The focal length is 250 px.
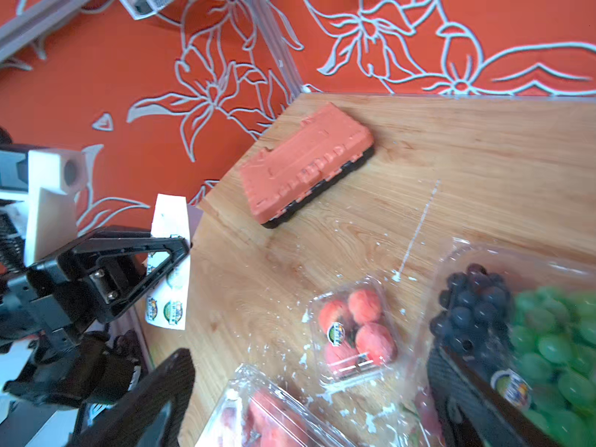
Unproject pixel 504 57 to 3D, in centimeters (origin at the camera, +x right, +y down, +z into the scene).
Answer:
(35.8, -26.8, 40.6)

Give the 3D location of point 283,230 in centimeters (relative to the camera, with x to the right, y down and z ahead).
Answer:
(-2.7, 1.1, 49.7)

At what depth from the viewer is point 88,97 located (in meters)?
0.556

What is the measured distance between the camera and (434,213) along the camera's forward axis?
36.4cm

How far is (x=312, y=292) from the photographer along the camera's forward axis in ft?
1.284

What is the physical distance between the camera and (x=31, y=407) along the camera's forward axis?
55.8 cm

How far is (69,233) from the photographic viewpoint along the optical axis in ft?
0.754

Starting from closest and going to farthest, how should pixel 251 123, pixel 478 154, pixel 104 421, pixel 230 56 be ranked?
pixel 104 421 < pixel 478 154 < pixel 230 56 < pixel 251 123

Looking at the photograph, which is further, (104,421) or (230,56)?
(230,56)

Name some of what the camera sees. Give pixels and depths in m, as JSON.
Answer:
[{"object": "lid sticker", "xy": [512, 387], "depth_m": 0.167}, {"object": "white sticker sheet", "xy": [169, 221], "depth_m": 0.244}, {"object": "round sticker", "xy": [336, 333], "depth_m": 0.295}]

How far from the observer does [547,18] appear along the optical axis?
0.345 meters

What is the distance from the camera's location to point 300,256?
1.446 feet

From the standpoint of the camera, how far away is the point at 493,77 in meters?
0.436

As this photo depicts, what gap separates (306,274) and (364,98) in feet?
1.516

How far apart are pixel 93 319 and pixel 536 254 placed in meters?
0.448

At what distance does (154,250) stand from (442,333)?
0.271m

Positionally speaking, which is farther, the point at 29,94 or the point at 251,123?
the point at 251,123

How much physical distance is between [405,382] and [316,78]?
2.497 ft
